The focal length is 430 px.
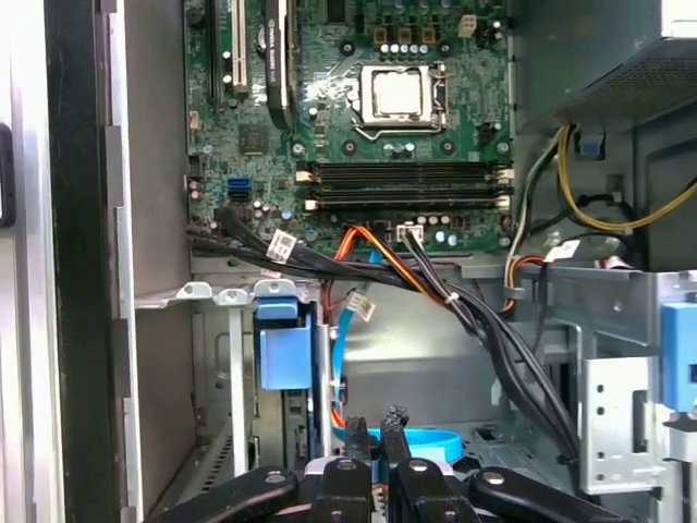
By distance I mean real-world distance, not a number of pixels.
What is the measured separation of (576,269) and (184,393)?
0.877 ft

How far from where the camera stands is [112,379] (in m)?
0.17

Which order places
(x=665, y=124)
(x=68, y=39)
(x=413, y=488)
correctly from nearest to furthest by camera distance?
(x=413, y=488)
(x=68, y=39)
(x=665, y=124)

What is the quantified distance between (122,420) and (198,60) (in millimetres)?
262

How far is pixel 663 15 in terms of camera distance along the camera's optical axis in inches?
7.59

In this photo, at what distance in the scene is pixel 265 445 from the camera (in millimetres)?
192

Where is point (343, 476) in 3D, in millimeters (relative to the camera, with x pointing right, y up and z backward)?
(-1, -53, -108)

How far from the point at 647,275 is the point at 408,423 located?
0.22 m

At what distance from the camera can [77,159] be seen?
16.2 centimetres

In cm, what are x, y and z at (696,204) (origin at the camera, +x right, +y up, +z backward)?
(23.7, 4.2, -29.0)

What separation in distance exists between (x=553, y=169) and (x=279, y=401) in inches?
11.02

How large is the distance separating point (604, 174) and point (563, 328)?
13.1 centimetres

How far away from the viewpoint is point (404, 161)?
1.081ft

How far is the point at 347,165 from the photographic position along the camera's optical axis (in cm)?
32.0

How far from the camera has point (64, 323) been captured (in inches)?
6.43

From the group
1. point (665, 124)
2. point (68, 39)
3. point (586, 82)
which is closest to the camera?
point (68, 39)

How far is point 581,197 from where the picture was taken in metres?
0.35

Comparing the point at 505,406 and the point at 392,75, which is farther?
the point at 505,406

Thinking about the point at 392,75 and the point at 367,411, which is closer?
the point at 392,75

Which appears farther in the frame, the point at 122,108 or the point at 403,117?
the point at 403,117

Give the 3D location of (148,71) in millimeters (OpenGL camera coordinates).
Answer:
(-118, 115, -251)

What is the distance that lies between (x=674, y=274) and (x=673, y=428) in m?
0.07

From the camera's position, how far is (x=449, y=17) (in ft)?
1.08
